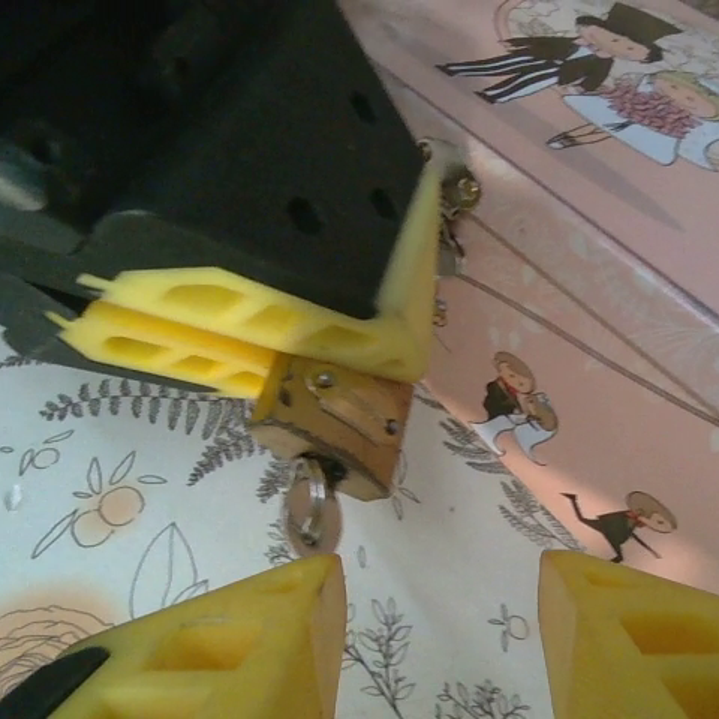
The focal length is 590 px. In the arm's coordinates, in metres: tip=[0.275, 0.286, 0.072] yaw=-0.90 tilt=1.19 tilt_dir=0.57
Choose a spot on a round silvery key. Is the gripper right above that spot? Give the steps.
Round silvery key: at (309, 508)
Going straight down, the gripper lands at: (387, 676)
Gap right in the picture: about -0.022 m
Gap up in the picture: about 0.014 m
Picture right, in the arm's axes = (cos(yaw), sin(yaw)) = (cos(-0.90), sin(-0.90)) = (0.622, -0.783)
Picture up, in the arm's axes = (-sin(yaw), cos(yaw)) = (0.783, 0.622)
Move = gap right * picture right + gap up * picture up = -0.022 * (0.622, -0.783) + 0.014 * (0.783, 0.622) = (-0.003, 0.026) m
New position = tip + move = (0.275, 0.286) + (-0.003, 0.026) = (0.272, 0.312) m
Length of the move = sqrt((-0.003)^2 + 0.026^2) = 0.026 m
Lined up (within 0.02 m)? 0.026 >= 0.02, so no
